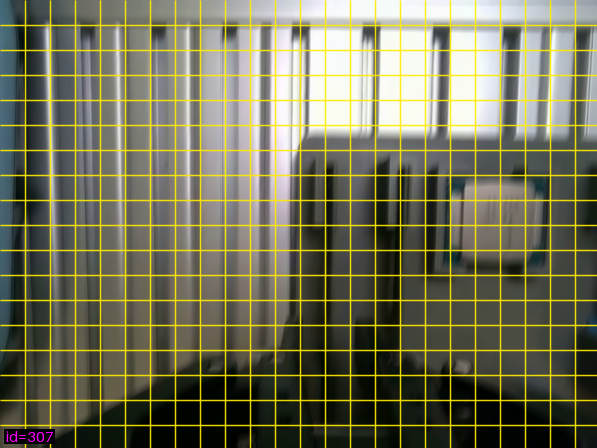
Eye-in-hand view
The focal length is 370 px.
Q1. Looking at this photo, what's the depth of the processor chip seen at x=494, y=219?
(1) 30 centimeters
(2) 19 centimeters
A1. (2) 19 centimeters

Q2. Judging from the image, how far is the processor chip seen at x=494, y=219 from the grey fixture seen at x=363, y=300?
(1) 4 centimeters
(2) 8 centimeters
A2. (2) 8 centimeters

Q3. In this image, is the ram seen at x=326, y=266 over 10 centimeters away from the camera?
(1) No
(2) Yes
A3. (2) Yes

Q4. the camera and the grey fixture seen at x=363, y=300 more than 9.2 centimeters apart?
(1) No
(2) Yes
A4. (2) Yes

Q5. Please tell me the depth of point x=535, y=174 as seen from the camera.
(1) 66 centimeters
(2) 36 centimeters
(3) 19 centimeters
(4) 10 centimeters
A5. (3) 19 centimeters

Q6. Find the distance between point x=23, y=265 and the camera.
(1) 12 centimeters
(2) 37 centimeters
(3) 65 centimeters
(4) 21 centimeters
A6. (4) 21 centimeters

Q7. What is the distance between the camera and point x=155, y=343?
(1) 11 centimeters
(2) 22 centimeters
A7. (2) 22 centimeters

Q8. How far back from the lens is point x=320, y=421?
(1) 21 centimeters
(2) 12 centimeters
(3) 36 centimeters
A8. (1) 21 centimeters

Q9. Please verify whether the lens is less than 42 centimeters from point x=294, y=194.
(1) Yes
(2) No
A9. (1) Yes

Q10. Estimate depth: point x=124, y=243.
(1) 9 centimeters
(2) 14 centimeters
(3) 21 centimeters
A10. (3) 21 centimeters

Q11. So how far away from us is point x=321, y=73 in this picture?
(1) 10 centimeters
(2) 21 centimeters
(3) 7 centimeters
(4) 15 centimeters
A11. (2) 21 centimeters

